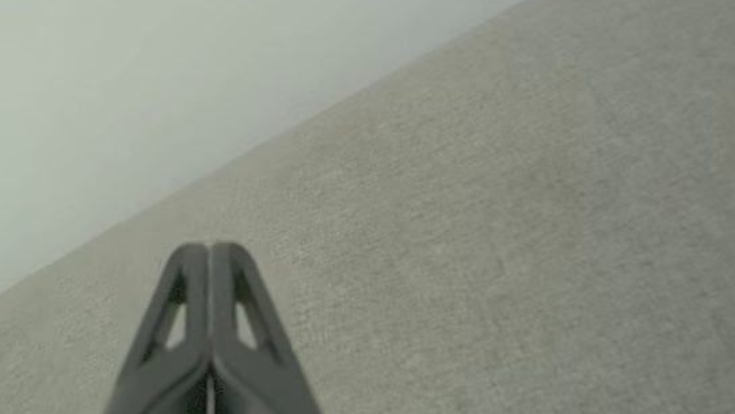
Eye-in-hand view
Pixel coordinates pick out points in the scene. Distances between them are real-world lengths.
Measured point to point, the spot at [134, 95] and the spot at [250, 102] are 12.1 centimeters apart.
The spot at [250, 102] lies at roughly 68.1 centimeters from the camera.
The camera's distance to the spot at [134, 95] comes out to 66.3 centimeters.
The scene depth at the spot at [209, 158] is 71.2 centimeters.
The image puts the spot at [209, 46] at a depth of 64.2 centimeters.
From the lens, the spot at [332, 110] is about 49.8 centimeters away.
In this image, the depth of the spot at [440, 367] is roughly 26.4 centimeters.
